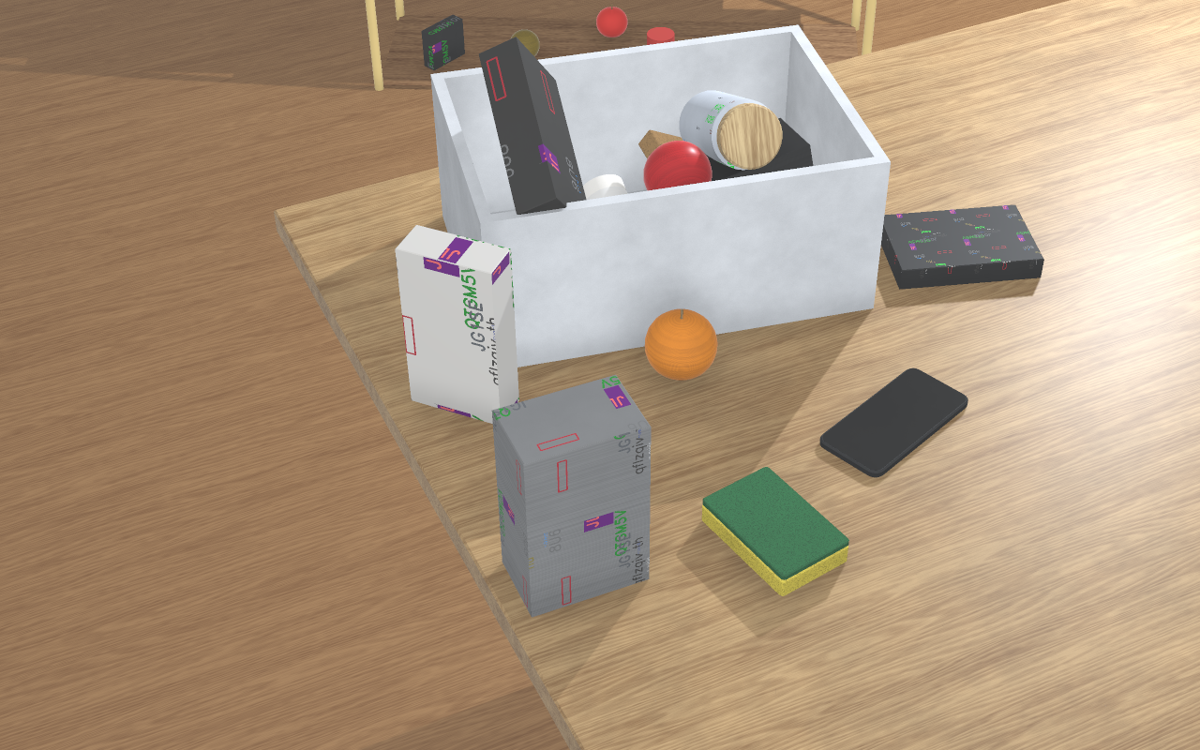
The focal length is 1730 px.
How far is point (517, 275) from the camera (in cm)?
155.3
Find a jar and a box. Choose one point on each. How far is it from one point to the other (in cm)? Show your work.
Jar: at (731, 129), depth ~ 157.7 cm
Box: at (960, 247), depth ~ 171.9 cm
Difference across the image ~ 25.7 cm
Depth difference = 171.9 - 157.7 = 14.2 cm
Total distance = sqrt(difference across the image**2 + depth difference**2) = sqrt(25.7**2 + 14.2**2) = 29.4 cm
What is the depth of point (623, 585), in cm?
140.7
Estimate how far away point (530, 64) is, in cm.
158.7
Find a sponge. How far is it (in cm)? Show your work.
Pixel: (774, 531)
Edges: (729, 485), (821, 574)
Size in pixels = sqrt((821 - 729)**2 + (574 - 485)**2) = 128 px
Real size ~ 11.2 cm
Depth = focal length * real size / size in pixels = 1730 * 11.2 / 128 = 151.4 cm
